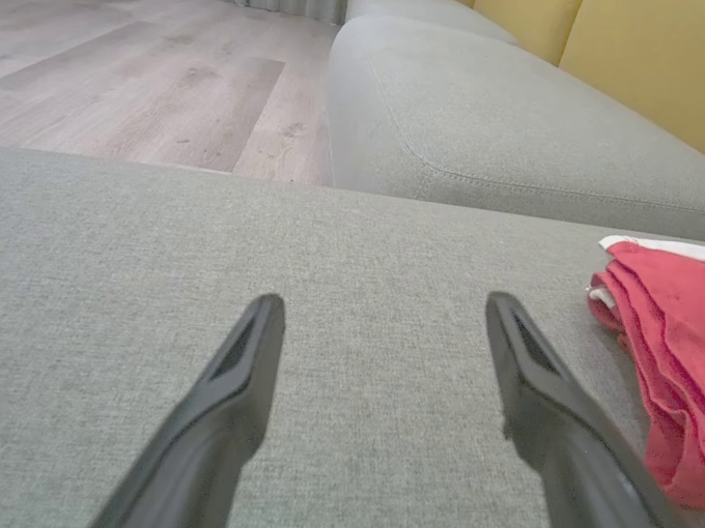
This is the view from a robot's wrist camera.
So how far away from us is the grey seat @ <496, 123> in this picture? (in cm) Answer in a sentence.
The camera is separated from the grey seat @ <496, 123> by 64.1 centimetres.
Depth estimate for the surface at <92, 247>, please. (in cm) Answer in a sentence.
From where the picture was taken, the surface at <92, 247> is about 25.2 centimetres away.
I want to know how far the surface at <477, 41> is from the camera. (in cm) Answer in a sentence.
The depth of the surface at <477, 41> is 123.6 centimetres.
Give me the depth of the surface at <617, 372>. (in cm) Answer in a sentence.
The distance between the camera and the surface at <617, 372> comes out to 22.3 centimetres.
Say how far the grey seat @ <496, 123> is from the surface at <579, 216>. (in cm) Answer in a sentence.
In the real scene, the grey seat @ <496, 123> and the surface at <579, 216> are separated by 16.3 centimetres, point to point.
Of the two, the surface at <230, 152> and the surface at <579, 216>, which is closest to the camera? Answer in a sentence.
From the camera's viewpoint, the closer of the surface at <230, 152> and the surface at <579, 216> is the surface at <579, 216>.
